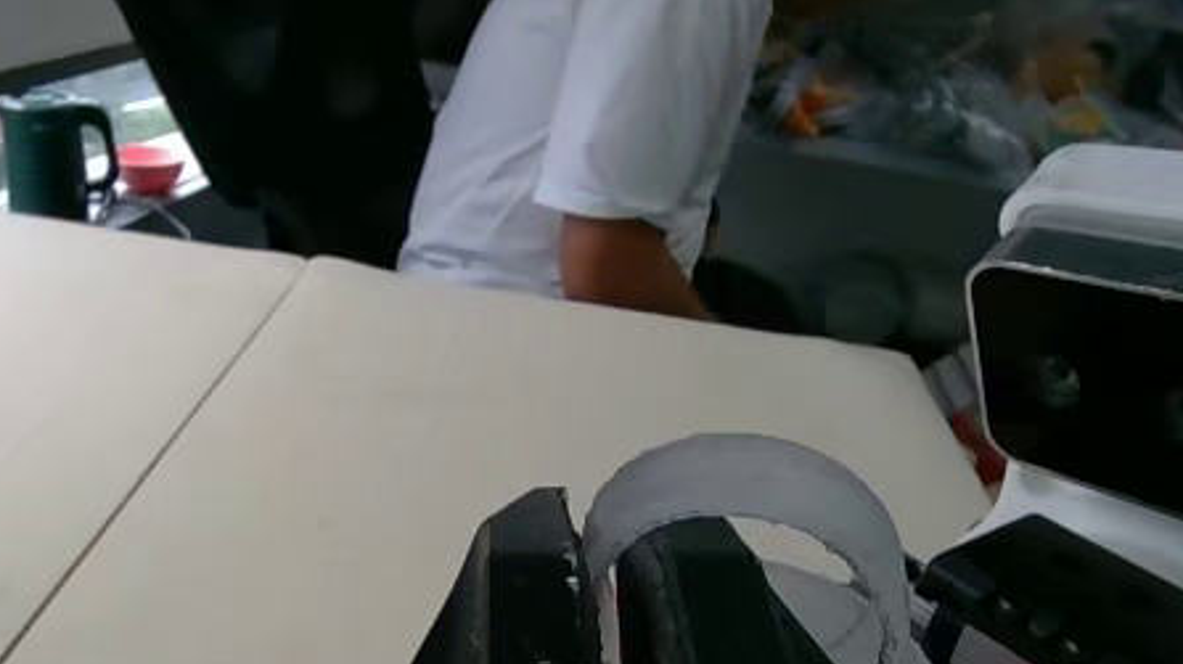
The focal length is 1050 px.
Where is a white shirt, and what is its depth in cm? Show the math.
Location: (596, 101)
Edges: (480, 28), (745, 104)
Apparent span = √((745 − 480)² + (104 − 28)²) = 276 px
True span ≈ 23.0 cm
Depth = focal length × true span / apparent span = 1050 × 23.0 / 276 = 87.5 cm
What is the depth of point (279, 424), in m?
0.475
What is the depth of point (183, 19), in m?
0.953
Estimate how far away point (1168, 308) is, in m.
0.129
